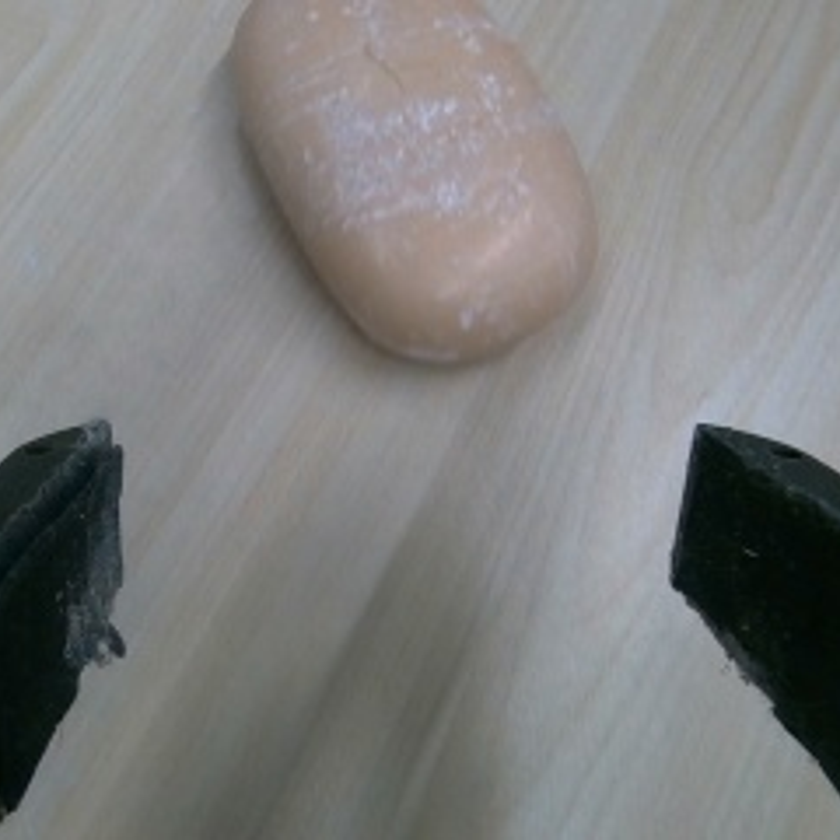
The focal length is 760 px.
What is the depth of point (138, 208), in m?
0.163
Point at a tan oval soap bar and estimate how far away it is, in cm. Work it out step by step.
Position in the image: (407, 134)
Endpoints: (292, 220), (539, 88)
Size in the image = sqrt((539 - 292)^2 + (220 - 88)^2) = 280 px
True size: about 5.5 cm
Depth = focal length * true size / size in the image = 760 * 5.5 / 280 = 14.9 cm
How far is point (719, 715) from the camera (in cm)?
14.2
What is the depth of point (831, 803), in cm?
13.9
